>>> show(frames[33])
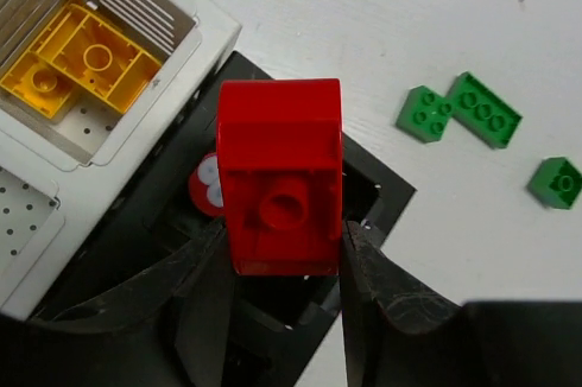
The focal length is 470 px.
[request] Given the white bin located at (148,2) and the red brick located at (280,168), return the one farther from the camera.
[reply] Given the white bin located at (148,2) and the red brick located at (280,168), the farther one from the lens is the white bin.
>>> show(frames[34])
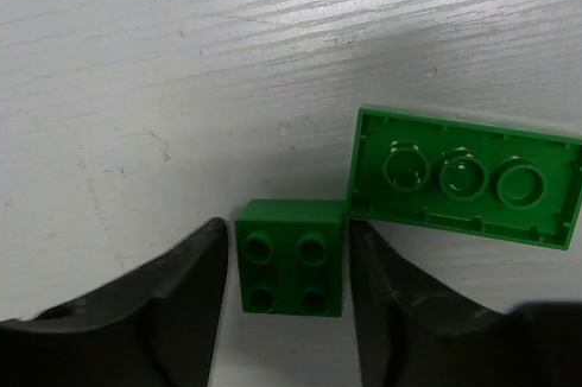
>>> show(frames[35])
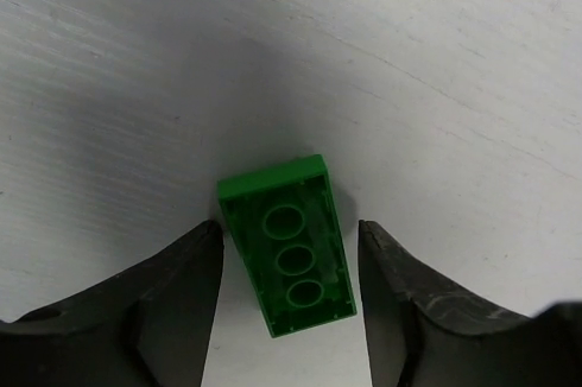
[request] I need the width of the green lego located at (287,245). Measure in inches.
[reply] A grasp on the green lego located at (287,245) requires a jaw opening of about 1.3 inches.
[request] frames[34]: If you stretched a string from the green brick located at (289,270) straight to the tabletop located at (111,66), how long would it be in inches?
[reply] Going straight from the green brick located at (289,270) to the tabletop located at (111,66) covers 3.4 inches.
